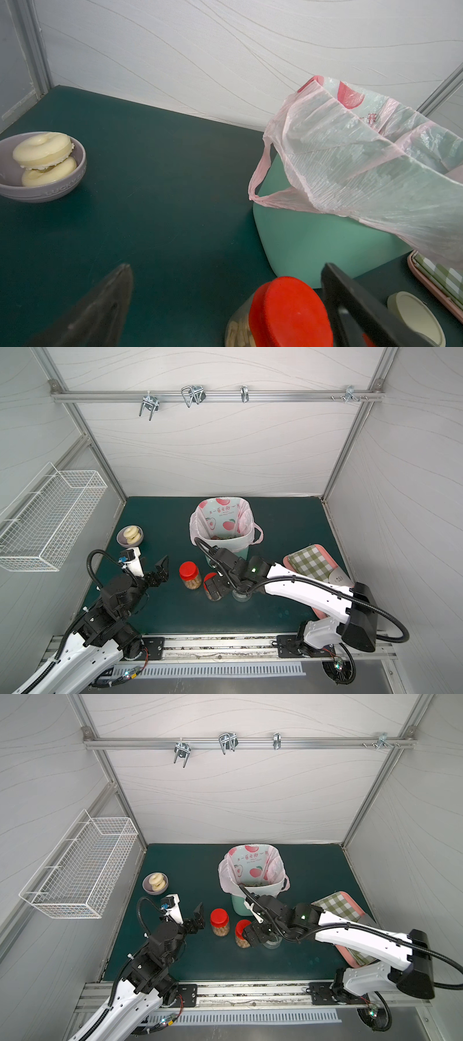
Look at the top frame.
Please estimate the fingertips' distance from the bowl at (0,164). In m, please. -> 0.354
